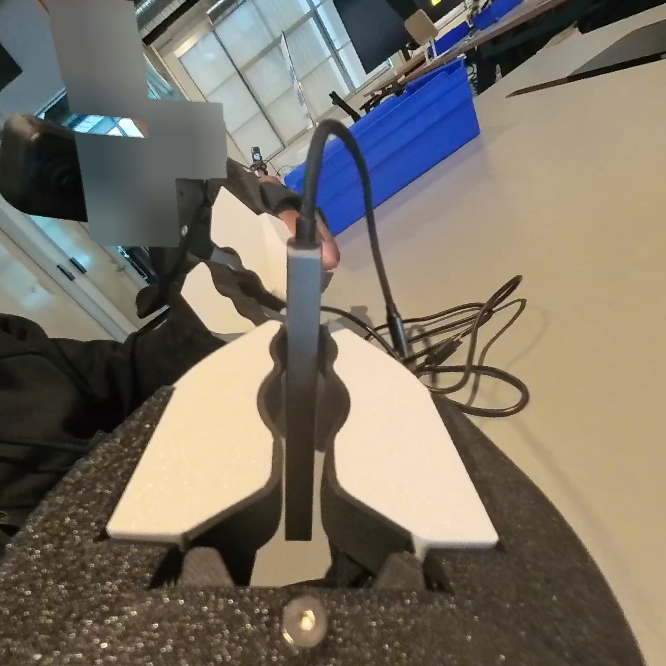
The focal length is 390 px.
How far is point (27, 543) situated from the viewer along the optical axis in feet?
0.18

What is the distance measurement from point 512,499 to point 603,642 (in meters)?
0.02

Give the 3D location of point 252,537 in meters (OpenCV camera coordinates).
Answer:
(-0.016, 0.039, 0.070)

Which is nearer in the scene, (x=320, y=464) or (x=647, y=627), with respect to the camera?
(x=647, y=627)

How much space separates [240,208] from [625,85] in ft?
1.55

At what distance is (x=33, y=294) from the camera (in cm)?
256.7

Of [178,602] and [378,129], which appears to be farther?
[378,129]

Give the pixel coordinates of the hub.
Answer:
(302, 338)

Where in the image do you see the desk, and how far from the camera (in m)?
(589, 238), 0.274 m

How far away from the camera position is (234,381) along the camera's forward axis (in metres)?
0.09

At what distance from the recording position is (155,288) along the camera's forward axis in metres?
0.73

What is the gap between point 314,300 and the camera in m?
0.11

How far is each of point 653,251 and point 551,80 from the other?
51.3 cm

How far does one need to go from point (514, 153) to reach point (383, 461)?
495 millimetres

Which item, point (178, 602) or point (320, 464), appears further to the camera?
point (320, 464)

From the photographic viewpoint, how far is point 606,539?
0.453 feet

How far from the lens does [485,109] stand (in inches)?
27.68

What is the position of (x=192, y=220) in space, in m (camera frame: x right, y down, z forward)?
(-0.082, -0.064, 0.218)

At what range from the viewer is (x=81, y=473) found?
0.07 metres
